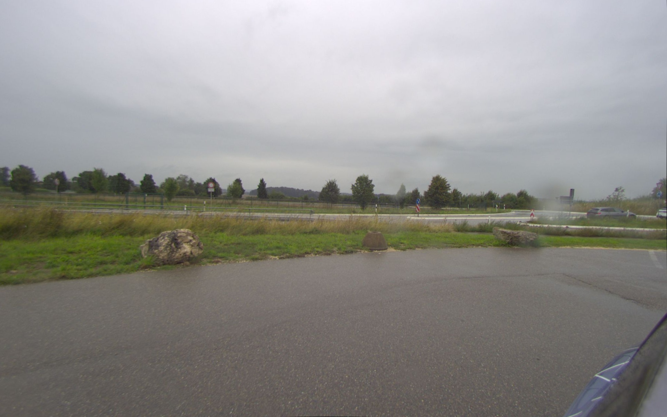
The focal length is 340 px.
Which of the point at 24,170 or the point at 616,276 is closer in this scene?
the point at 616,276

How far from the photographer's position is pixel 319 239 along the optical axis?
959 cm

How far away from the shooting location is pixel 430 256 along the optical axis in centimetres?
804

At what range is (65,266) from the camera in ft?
18.5

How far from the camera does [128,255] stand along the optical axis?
20.7 ft

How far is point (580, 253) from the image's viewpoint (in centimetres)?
902

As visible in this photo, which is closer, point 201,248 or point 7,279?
point 7,279

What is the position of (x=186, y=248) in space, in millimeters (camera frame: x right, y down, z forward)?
(-2683, 803, 6469)

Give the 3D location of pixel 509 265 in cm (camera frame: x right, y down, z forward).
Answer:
(384, 124, 733)

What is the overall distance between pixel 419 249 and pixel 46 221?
344 inches

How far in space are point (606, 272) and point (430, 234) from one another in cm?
503

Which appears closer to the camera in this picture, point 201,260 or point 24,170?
point 201,260

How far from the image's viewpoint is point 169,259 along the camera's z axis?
6301 millimetres

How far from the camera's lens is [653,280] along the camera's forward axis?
636cm

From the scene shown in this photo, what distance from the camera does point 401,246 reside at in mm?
9398

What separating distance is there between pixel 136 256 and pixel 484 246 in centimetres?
863

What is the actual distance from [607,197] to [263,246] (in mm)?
63138

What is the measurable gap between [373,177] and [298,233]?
35603 millimetres

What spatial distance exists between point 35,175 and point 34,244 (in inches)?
3563

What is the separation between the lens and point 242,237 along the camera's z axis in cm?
895

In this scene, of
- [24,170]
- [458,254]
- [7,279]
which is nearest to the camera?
[7,279]

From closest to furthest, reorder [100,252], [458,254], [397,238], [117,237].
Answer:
[100,252]
[117,237]
[458,254]
[397,238]

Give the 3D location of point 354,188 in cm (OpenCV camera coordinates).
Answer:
(326, -203, 4498)
